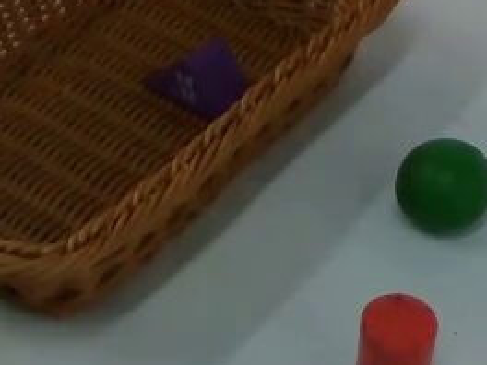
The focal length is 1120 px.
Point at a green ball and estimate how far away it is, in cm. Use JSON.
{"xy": [445, 176], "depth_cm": 51.1}
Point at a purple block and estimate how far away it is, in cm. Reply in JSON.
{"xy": [207, 80], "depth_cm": 57.6}
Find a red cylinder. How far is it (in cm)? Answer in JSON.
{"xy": [401, 327], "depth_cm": 42.1}
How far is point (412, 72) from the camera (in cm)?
61.8
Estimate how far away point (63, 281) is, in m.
0.470
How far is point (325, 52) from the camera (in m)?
0.538
